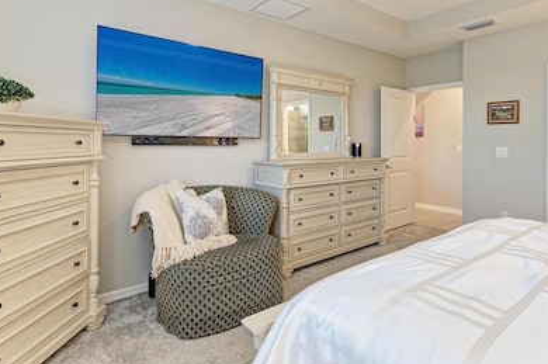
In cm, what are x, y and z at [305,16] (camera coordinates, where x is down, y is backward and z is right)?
(-169, -323, 33)

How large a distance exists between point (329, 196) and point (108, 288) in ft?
6.77

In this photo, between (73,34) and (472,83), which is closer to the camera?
(73,34)

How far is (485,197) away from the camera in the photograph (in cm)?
391

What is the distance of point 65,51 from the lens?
98.0 inches

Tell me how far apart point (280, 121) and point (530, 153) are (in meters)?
2.77

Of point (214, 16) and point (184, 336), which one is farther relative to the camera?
point (214, 16)

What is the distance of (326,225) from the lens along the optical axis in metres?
3.54

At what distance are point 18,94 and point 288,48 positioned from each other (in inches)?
98.8

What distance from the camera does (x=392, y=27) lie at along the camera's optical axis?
3674 mm

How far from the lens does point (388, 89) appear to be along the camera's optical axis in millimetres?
4430

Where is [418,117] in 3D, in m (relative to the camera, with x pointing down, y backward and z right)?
(-1.26, -6.14, 2.78)

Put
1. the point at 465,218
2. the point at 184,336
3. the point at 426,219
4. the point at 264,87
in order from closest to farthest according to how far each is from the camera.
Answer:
the point at 184,336
the point at 264,87
the point at 465,218
the point at 426,219

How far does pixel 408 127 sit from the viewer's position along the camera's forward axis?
4746 millimetres

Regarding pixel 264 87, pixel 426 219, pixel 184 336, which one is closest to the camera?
pixel 184 336

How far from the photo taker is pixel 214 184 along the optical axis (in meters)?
3.26

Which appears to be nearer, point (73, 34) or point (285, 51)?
point (73, 34)

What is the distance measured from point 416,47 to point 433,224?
8.51 feet

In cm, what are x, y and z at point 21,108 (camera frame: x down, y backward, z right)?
(-52, -242, -169)

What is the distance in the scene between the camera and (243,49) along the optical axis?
3.28m

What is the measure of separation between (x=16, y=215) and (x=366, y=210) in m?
3.13

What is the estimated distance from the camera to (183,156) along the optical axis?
3.09 metres

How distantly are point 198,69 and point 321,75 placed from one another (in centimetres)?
149
